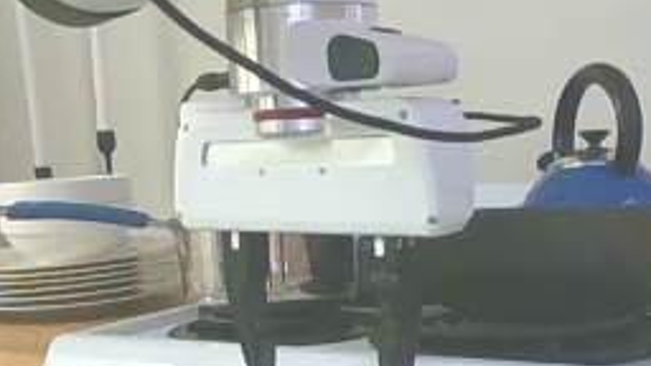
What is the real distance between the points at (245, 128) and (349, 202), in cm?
8.6
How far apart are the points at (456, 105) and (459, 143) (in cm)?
2.3
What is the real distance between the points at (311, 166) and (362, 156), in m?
0.034
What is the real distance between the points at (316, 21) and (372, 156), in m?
0.077
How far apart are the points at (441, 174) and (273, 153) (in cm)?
11.4
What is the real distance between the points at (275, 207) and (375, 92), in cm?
10.0
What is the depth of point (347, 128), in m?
0.545
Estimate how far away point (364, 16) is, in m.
0.550
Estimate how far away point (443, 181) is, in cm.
51.7
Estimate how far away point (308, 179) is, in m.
0.565
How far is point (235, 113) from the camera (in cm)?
59.2
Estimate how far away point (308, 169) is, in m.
0.564
